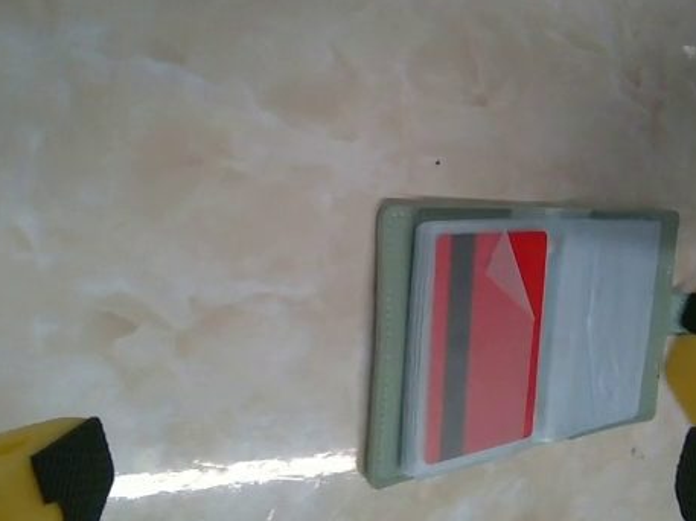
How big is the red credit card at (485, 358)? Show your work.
Real size ~ 8.6 cm
Edges: (480, 451), (492, 233)
Size in pixels = sqrt((492 - 480)**2 + (451 - 233)**2) = 218 px
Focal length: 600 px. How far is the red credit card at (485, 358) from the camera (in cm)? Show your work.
Depth = focal length * real size / size in pixels = 600 * 8.6 / 218 = 23.7 cm
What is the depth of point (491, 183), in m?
0.23
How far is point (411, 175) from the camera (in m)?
0.21
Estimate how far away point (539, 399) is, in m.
0.25
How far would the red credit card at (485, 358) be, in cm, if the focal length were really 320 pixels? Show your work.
Depth = focal length * real size / size in pixels = 320 * 8.6 / 218 = 12.6 cm
